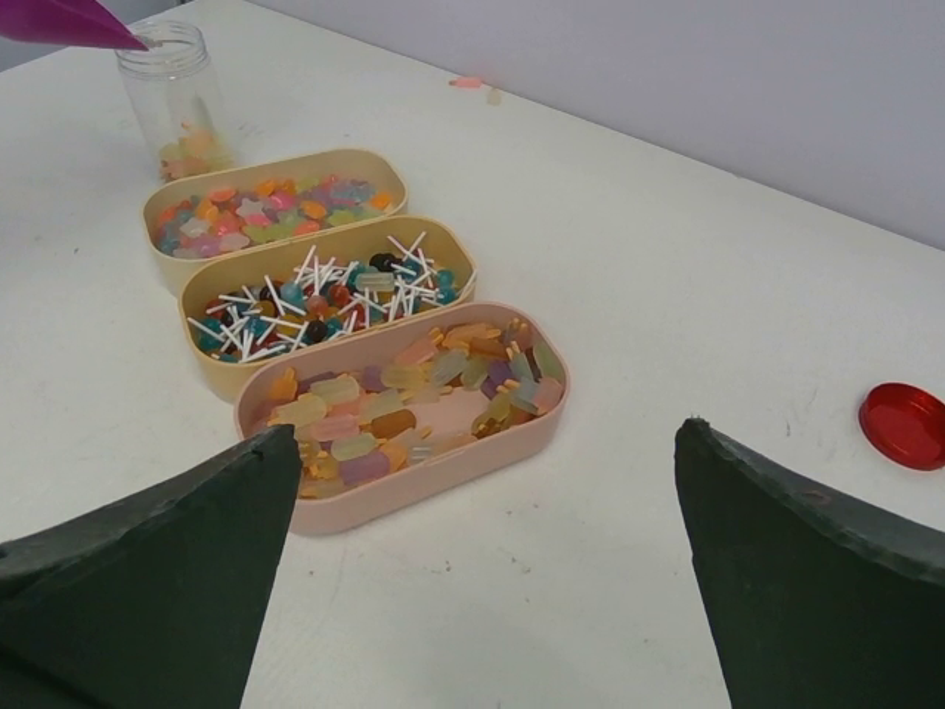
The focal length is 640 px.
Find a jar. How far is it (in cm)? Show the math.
Pixel: (166, 73)
Edges: (135, 111), (217, 84)
Span in the image = sqrt((217 - 135)^2 + (111 - 84)^2) = 86 px
Real span: about 6.5 cm
Distance from the camera = focal length * real span / span in the image = 640 * 6.5 / 86 = 48.4 cm
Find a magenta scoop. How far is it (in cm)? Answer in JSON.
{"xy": [83, 28], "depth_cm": 39.5}
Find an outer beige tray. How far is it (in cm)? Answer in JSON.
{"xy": [340, 513], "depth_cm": 33.2}
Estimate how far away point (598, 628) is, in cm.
32.9
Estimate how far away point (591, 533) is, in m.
0.363
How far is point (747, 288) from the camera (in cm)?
51.5
